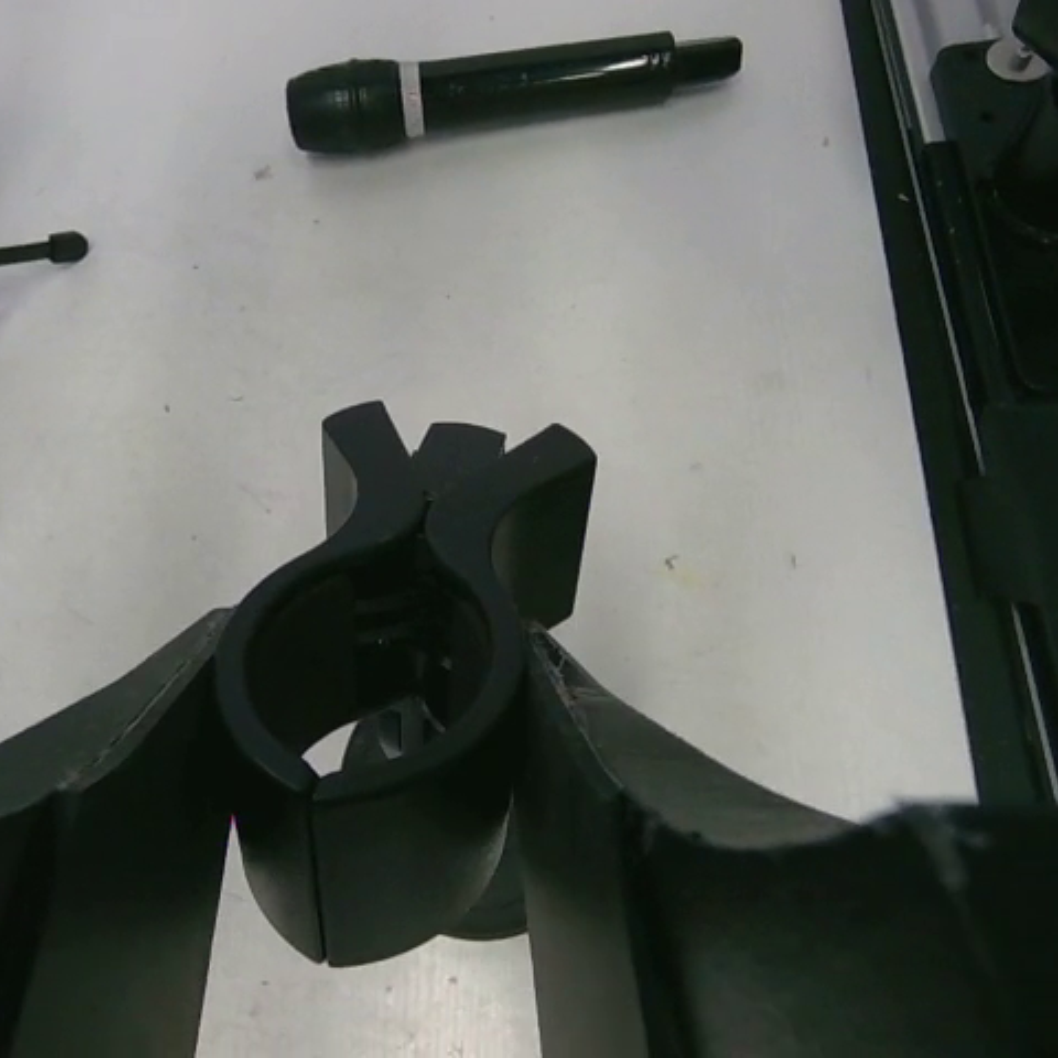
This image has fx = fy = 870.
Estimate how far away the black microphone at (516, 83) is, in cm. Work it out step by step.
Real size ≈ 23.5 cm
Edges: (289, 116), (740, 51)
Size in pixels = √((740 − 289)² + (116 − 51)²) = 456 px
Distance = focal length × real size / size in pixels = 870 × 23.5 / 456 = 44.8 cm
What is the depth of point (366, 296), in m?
0.447
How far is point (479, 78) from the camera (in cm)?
44.4
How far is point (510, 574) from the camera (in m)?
0.161
